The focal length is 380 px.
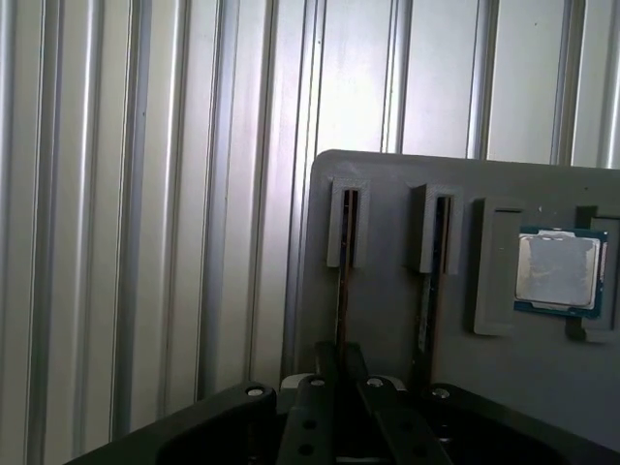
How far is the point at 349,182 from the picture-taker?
153mm

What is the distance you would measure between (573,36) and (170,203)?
0.651ft

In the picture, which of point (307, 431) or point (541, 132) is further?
point (541, 132)

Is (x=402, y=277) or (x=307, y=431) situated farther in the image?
(x=402, y=277)

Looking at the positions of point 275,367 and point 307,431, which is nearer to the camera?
point 307,431

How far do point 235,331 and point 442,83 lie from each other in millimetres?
147

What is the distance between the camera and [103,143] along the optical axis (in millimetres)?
175

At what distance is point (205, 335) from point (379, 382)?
0.092 metres

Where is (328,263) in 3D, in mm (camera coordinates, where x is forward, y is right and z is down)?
(157, 7, 11)

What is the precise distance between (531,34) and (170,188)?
17.9cm

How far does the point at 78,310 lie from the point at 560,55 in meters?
0.250

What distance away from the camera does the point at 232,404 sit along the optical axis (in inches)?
3.88

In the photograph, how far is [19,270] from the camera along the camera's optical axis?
176 millimetres

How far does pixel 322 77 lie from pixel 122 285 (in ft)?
0.435

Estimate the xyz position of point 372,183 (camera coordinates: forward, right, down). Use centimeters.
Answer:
(16.6, 2.7, -2.3)

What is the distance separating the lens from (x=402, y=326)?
6.63 inches

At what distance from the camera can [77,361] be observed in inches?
6.96

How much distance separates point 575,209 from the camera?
16.5cm

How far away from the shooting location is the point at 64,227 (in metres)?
0.175

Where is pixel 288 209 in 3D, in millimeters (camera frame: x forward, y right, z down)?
(174, -10, -12)

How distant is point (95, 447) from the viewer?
0.178 m
